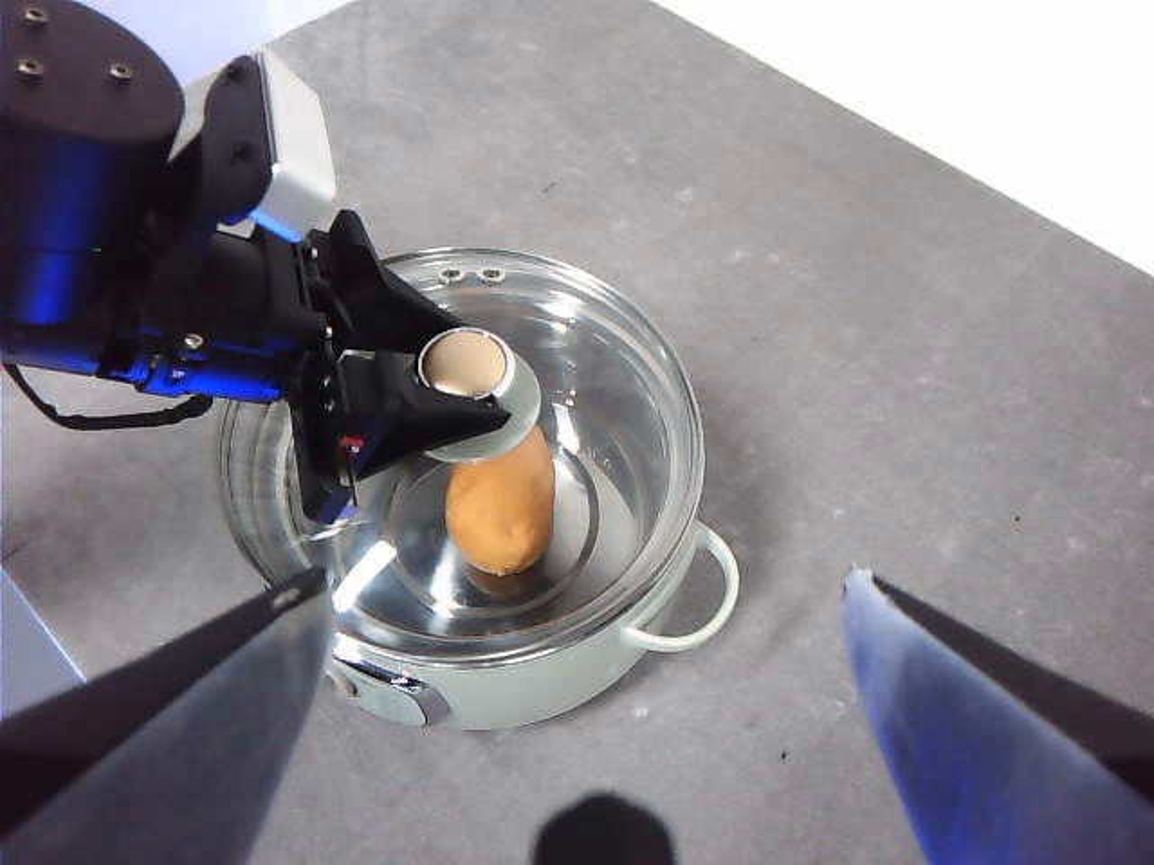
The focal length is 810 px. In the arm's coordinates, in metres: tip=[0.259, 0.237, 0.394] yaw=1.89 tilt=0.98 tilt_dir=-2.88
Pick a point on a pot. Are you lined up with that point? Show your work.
Pot: pixel (523, 667)
Spot straight below the gripper: below the picture
Gap right in the picture: about -0.009 m
Gap up in the picture: about 0.067 m
Picture right, in the arm's axes = (cos(yaw), sin(yaw)) = (cos(1.89), sin(1.89)) = (-0.314, 0.949)
Picture up, in the arm's axes = (-sin(yaw), cos(yaw)) = (-0.949, -0.314)
Move = gap right * picture right + gap up * picture up = -0.009 * (-0.314, 0.949) + 0.067 * (-0.949, -0.314) = (-0.061, -0.030) m
New position = tip + move = (0.259, 0.237) + (-0.061, -0.030) = (0.198, 0.207) m
Length of the move = sqrt((-0.061)^2 + (-0.030)^2) = 0.068 m
Lined up (within 0.02 m)? 0.068 >= 0.02, so no
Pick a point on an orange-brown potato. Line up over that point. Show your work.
Orange-brown potato: pixel (500, 509)
Spot straight below the gripper: below the picture
Gap right in the picture: about -0.026 m
Gap up in the picture: about 0.160 m
Picture right, in the arm's axes = (cos(yaw), sin(yaw)) = (cos(1.89), sin(1.89)) = (-0.314, 0.949)
Picture up, in the arm's axes = (-sin(yaw), cos(yaw)) = (-0.949, -0.314)
Move = gap right * picture right + gap up * picture up = -0.026 * (-0.314, 0.949) + 0.160 * (-0.949, -0.314) = (-0.144, -0.075) m
New position = tip + move = (0.259, 0.237) + (-0.144, -0.075) = (0.115, 0.162) m
Length of the move = sqrt((-0.144)^2 + (-0.075)^2) = 0.162 m
Lined up already (within 0.02 m)? 0.162 >= 0.02, so no
